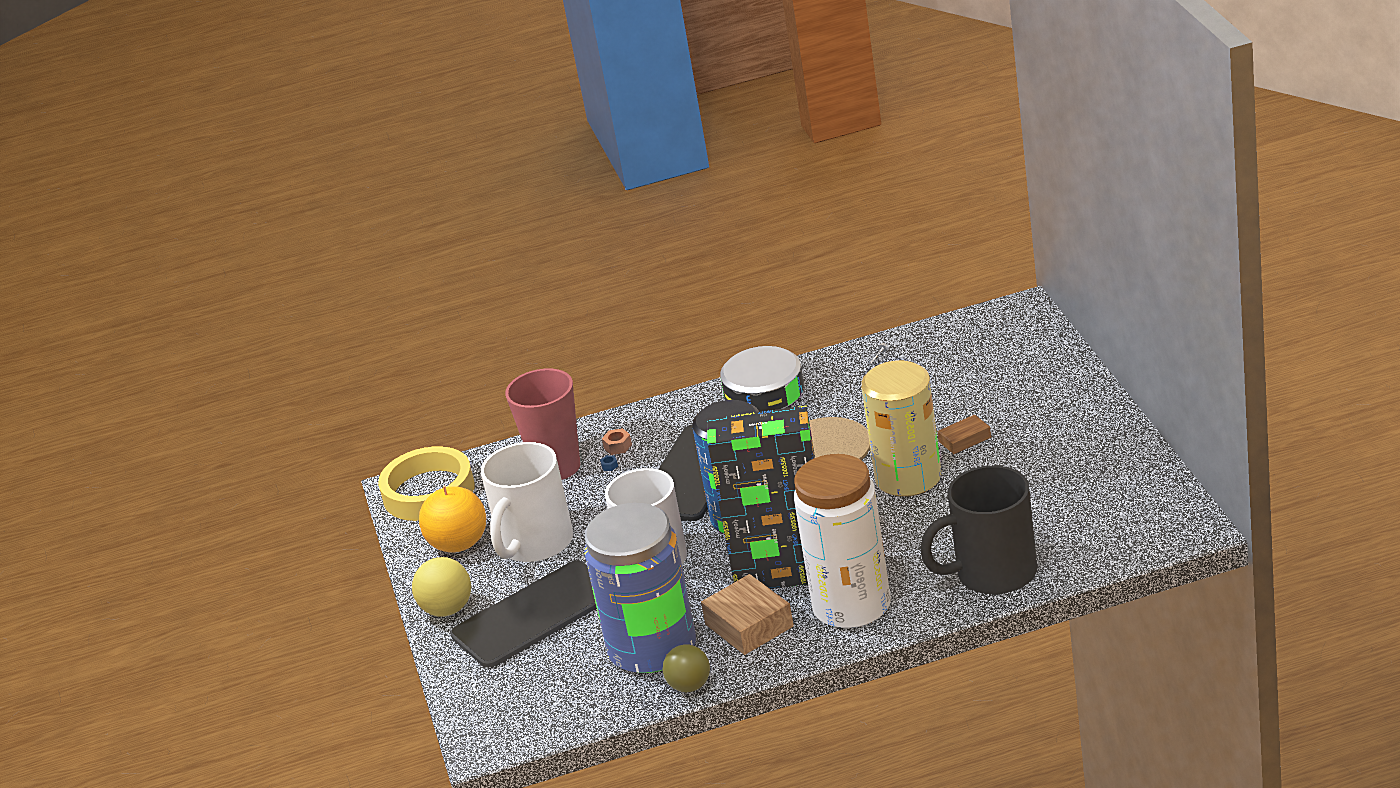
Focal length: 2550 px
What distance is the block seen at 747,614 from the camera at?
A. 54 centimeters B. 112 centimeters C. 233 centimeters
C.
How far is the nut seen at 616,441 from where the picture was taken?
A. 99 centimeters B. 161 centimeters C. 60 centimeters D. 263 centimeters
D.
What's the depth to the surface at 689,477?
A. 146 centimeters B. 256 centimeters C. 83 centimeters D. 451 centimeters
B.
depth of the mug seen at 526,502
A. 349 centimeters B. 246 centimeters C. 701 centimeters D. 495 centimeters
B.
